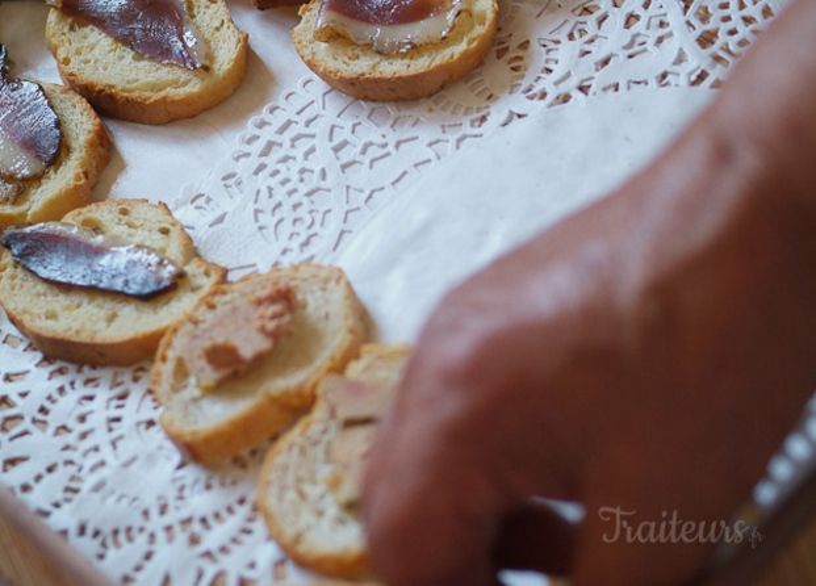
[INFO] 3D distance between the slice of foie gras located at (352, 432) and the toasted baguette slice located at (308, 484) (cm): 1.7
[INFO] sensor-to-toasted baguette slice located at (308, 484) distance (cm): 30.8
